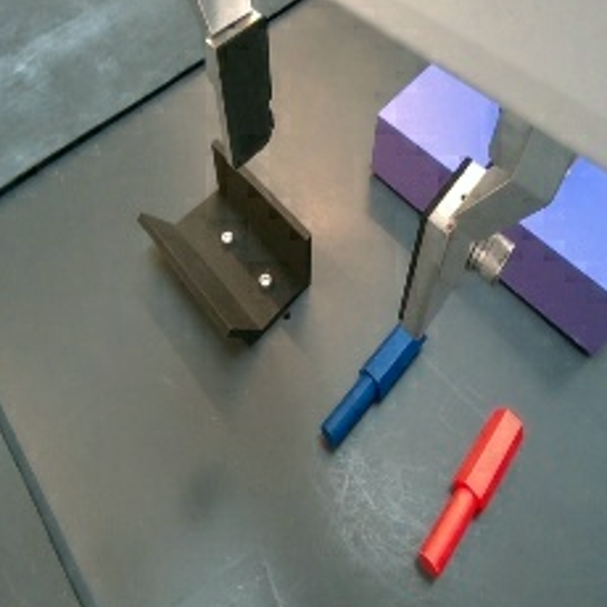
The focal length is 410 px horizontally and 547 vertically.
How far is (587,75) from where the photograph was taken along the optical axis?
56 mm

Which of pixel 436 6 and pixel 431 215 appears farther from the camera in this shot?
pixel 431 215

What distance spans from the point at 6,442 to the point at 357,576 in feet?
0.83

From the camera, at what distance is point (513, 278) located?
1.133ft

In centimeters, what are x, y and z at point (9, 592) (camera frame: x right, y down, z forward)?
(-16.5, 12.2, 22.9)

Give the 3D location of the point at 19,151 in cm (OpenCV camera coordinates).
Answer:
(-27.8, -11.2, 39.9)

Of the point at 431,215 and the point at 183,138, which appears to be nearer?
the point at 431,215

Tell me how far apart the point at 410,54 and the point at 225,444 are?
422 millimetres

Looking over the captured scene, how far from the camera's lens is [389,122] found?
0.37m

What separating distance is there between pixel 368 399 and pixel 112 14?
1.338ft

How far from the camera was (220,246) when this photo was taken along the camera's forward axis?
1.195 feet

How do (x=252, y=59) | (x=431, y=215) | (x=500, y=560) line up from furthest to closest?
(x=500, y=560) → (x=252, y=59) → (x=431, y=215)

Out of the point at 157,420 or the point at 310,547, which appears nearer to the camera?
the point at 310,547

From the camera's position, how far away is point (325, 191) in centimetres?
40.5

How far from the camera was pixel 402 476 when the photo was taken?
286 millimetres

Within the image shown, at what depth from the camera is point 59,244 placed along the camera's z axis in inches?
14.69

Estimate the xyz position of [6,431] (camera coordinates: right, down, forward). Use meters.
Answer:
(-0.217, 0.070, 0.298)

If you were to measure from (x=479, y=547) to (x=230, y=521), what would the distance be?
6.43 inches

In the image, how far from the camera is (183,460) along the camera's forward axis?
0.951 feet

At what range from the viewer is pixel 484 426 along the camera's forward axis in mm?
291

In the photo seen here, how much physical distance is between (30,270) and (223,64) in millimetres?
303

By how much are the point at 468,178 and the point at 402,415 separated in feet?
0.71

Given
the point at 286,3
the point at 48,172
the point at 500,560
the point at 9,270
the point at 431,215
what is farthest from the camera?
the point at 286,3
